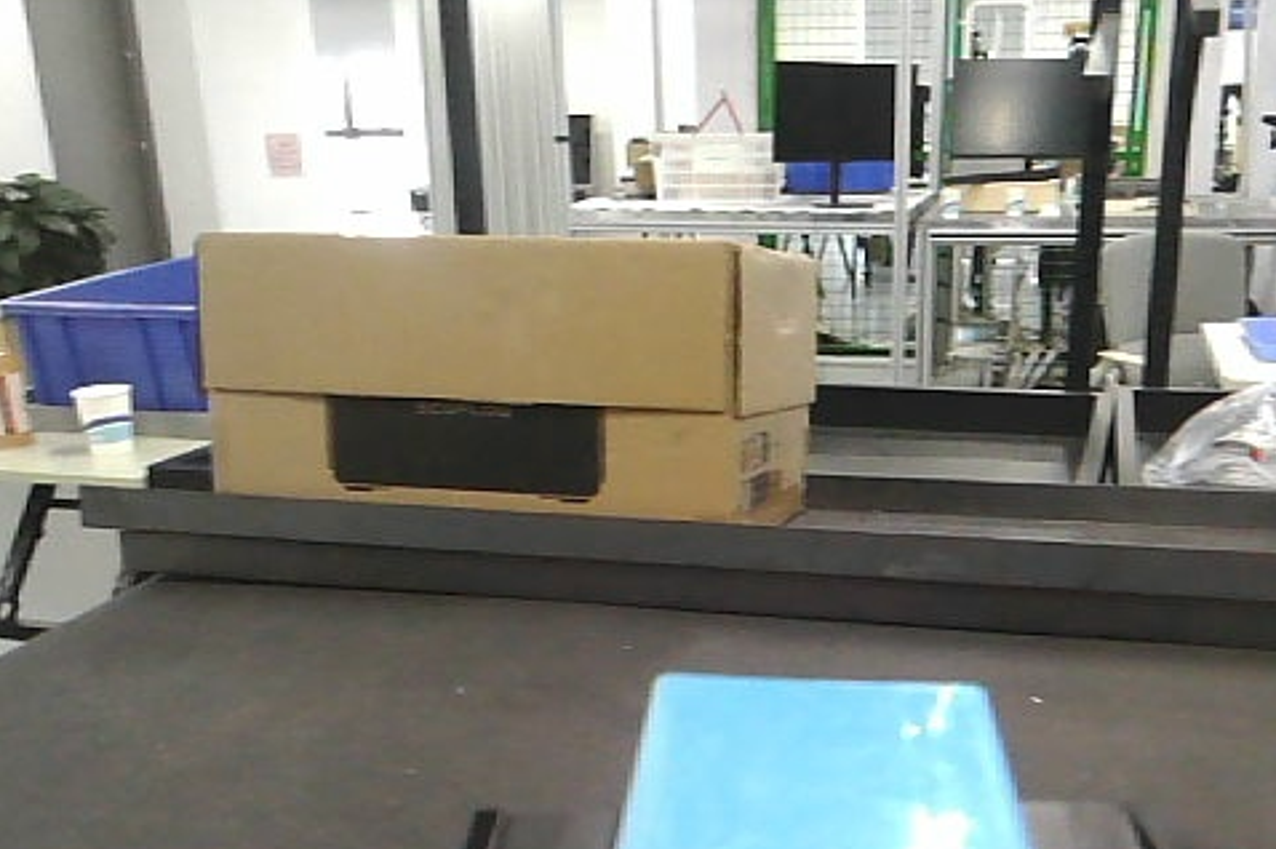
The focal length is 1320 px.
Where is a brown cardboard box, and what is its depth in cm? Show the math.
Position in the image: (503, 380)
Edges: (204, 370), (815, 383)
Apparent size = √((815 − 204)² + (383 − 370)²) = 611 px
Real size ≈ 49.9 cm
Depth = focal length × real size / apparent size = 1320 × 49.9 / 611 = 107.8 cm
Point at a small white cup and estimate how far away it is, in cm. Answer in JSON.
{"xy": [105, 412], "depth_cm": 166.7}
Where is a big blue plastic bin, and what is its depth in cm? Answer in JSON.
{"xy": [102, 324], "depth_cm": 173.2}
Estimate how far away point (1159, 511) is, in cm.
118.7
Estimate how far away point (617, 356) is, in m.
1.007
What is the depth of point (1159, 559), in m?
0.934
